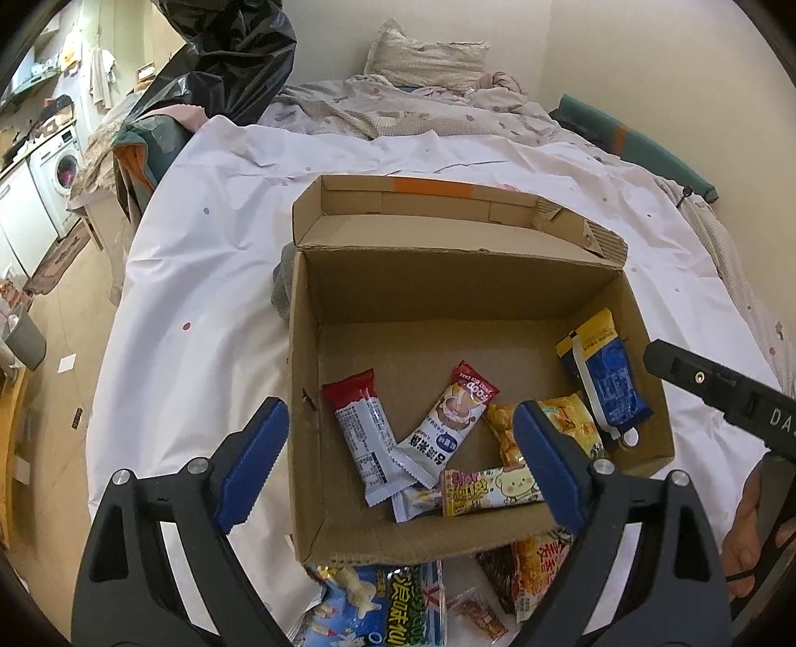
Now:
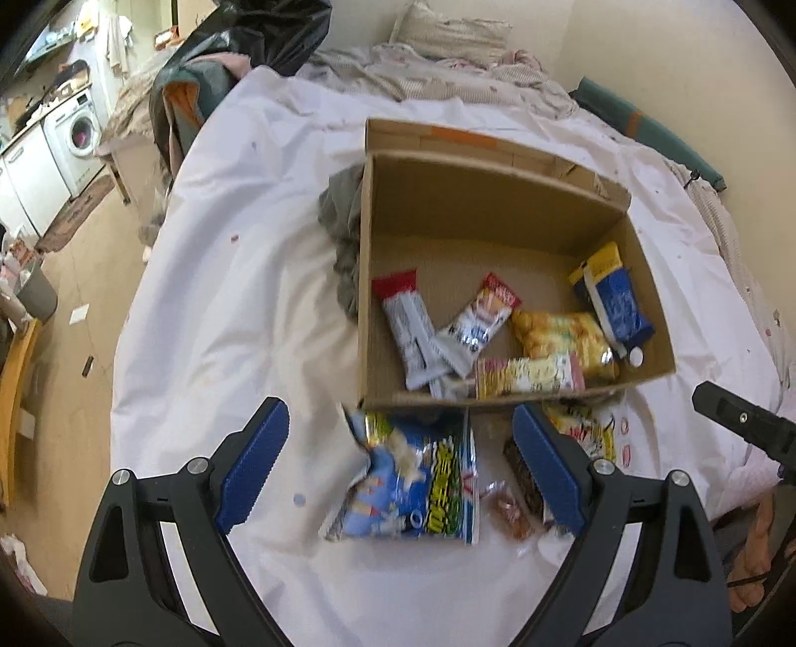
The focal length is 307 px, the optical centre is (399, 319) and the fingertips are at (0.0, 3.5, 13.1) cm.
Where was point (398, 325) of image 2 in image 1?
[353, 439]
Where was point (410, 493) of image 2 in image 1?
[366, 619]
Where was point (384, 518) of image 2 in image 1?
[342, 638]
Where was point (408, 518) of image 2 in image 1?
[367, 638]
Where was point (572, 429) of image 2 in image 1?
[547, 545]
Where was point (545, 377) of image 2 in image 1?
[520, 489]
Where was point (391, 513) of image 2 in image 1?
[348, 635]
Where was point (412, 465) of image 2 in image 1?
[365, 597]
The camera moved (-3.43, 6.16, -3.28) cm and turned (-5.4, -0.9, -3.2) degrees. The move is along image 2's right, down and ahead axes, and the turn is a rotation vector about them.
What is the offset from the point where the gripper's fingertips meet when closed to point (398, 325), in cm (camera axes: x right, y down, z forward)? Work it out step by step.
Match in image 1: (353, 439)
Lens distortion: too large to triangulate
Depth ~ 25.7 cm
Right of the camera = (x - centre x) * depth / focal length = (398 - 399) * 25.7 / 307 = -0.1 cm
Down from the camera = (y - centre y) * depth / focal length = (325 - 319) * 25.7 / 307 = 0.5 cm
Offset = (right, down, depth) - fingertips = (-0.1, 0.5, 25.7) - (0.0, 3.5, 13.1) = (-0.1, -3.0, 12.6) cm
Between the fingers? no
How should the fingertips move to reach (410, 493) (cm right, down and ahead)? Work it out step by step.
Match in image 1: (366, 619)
Lens distortion: too large to triangulate
Depth ~ 16.4 cm
Right of the camera ~ 0.7 cm
Down from the camera ~ 10.5 cm
Offset = (right, down, depth) - fingertips = (0.7, 10.5, 16.4) - (0.0, 3.5, 13.1) = (0.7, 7.0, 3.3) cm
Between the fingers? no
